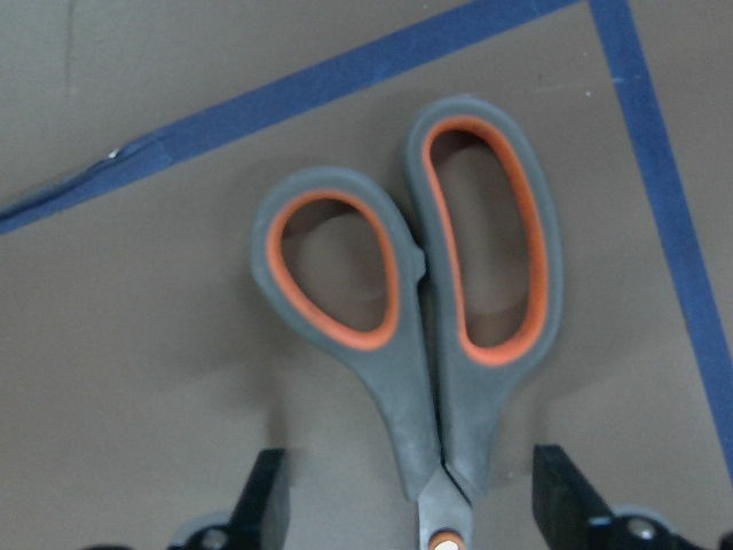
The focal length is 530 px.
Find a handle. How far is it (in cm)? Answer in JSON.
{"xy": [479, 375], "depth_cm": 13.9}
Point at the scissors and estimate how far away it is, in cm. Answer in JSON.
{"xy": [441, 463], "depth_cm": 14.4}
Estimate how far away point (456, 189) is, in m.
0.142
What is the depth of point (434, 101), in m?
0.139
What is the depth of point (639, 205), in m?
0.145
